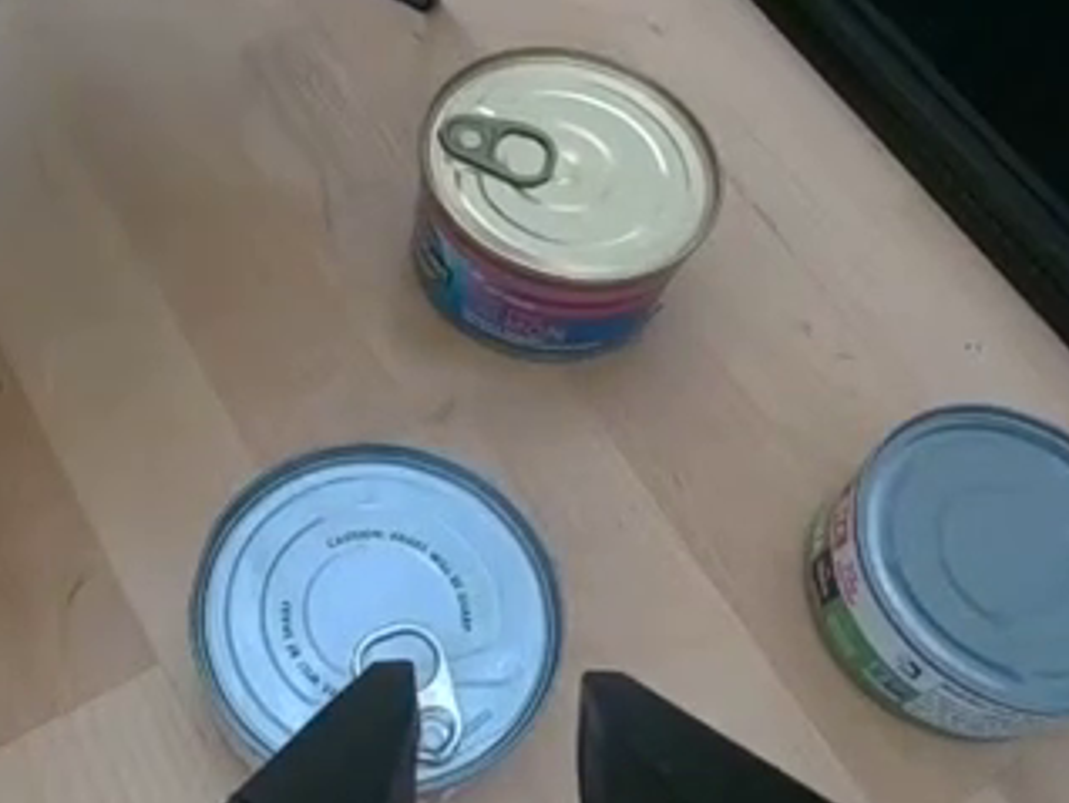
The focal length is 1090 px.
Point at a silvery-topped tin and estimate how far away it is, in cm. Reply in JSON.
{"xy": [993, 566], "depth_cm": 26.7}
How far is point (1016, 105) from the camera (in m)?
1.25
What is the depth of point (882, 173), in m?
0.37
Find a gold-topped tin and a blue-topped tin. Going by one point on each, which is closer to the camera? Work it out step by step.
Gold-topped tin: at (569, 199), depth ~ 29.4 cm
Blue-topped tin: at (374, 619), depth ~ 24.7 cm
Compare the depths: 24.7 < 29.4
Closer to the camera: blue-topped tin
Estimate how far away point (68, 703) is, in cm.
26.0
